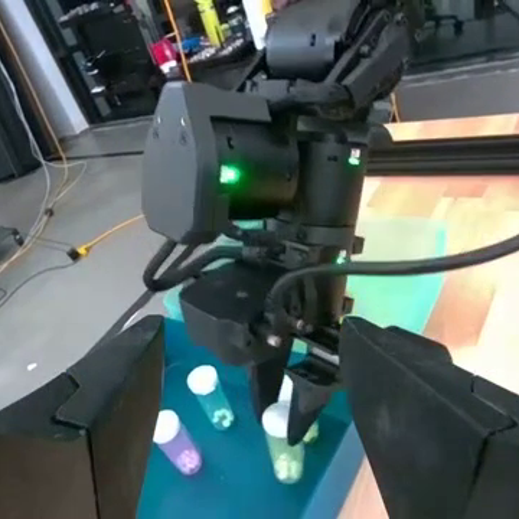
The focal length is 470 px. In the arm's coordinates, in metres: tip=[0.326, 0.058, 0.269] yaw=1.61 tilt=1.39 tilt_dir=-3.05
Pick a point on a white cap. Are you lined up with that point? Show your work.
White cap: pixel (202, 376)
Going straight down, the gripper lands: below the image
Gap right in the image ≈ -0.081 m
Gap up in the image ≈ 0.217 m
Image right, in the arm's axes = (cos(yaw), sin(yaw)) = (cos(1.61), sin(1.61)) = (-0.039, 0.999)
Image up, in the arm's axes = (-sin(yaw), cos(yaw)) = (-0.999, -0.039)
Move = gap right × image right + gap up × image up = -0.081 × (-0.039, 0.999) + 0.217 × (-0.999, -0.039) = (-0.214, -0.089) m
New position = tip + move = (0.326, 0.058) + (-0.214, -0.089) = (0.112, -0.031) m
Length of the move = √((-0.214)² + (-0.089)²) = 0.232 m
Lined up (within 0.02 m)? 0.232 ≥ 0.02, so no
